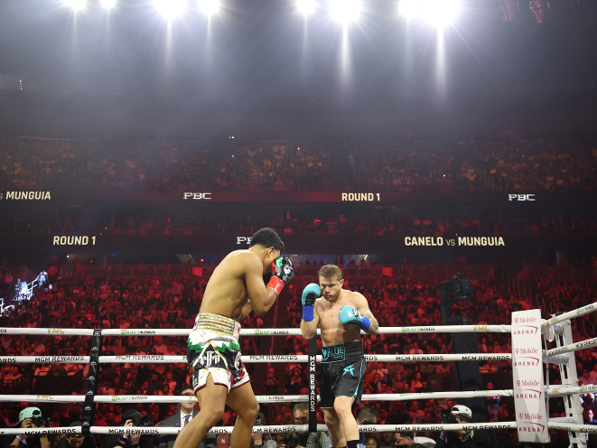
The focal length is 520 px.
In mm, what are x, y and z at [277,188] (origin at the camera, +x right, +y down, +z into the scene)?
(-717, -1232, 17841)

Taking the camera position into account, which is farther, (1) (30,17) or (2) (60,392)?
(1) (30,17)

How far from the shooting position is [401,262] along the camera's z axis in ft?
61.9

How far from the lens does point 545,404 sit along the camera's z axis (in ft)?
13.1

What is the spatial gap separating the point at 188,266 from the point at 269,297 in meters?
12.4

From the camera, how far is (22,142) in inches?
735

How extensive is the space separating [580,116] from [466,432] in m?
16.9

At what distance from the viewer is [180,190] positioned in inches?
685

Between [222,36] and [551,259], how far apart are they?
13.2 m

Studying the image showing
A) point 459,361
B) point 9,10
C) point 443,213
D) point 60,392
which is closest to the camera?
point 459,361

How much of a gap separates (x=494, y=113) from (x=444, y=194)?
3993 millimetres

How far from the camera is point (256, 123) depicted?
1904 cm

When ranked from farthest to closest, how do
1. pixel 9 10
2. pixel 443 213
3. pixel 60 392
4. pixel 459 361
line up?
1. pixel 443 213
2. pixel 9 10
3. pixel 60 392
4. pixel 459 361

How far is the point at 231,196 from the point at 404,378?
9656 mm

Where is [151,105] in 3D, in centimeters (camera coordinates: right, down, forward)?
(-534, -431, 1872)

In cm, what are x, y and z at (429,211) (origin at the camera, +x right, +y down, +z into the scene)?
(476, -44, 1883)

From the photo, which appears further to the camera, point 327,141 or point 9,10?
point 327,141

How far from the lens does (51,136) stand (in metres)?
19.1

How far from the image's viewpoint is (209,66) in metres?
17.7

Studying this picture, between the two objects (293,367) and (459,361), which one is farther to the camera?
(293,367)

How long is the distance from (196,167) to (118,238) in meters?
4.35

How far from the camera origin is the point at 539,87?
19.5 metres

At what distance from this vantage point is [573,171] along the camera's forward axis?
17480 mm
